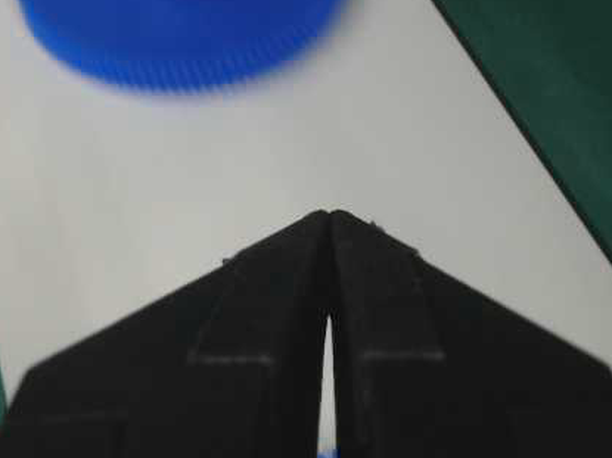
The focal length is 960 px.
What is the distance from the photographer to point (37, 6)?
419 millimetres

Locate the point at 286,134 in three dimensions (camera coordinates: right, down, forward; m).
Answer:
(-0.008, -0.038, 0.391)

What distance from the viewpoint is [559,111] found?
398mm

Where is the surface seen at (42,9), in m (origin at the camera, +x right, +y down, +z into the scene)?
(-0.114, -0.095, 0.418)

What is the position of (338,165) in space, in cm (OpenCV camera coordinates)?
(1.3, -2.5, 38.1)

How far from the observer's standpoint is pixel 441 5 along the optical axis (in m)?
0.43

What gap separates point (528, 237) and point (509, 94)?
0.07m

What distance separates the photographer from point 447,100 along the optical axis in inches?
15.71

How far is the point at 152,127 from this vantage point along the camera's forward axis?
39.5 centimetres

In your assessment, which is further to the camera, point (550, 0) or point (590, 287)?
point (550, 0)

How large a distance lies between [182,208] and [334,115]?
7.5 centimetres

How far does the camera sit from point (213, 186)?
0.38m

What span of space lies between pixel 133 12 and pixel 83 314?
0.469ft

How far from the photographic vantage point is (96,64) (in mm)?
407

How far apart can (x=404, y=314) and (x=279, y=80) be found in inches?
12.48

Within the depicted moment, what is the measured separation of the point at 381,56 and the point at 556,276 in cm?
12.7

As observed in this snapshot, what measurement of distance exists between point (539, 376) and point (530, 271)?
27.1 centimetres

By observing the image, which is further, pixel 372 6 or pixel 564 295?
pixel 372 6

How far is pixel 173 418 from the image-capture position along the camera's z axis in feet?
0.26

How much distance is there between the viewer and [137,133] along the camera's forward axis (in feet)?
1.29
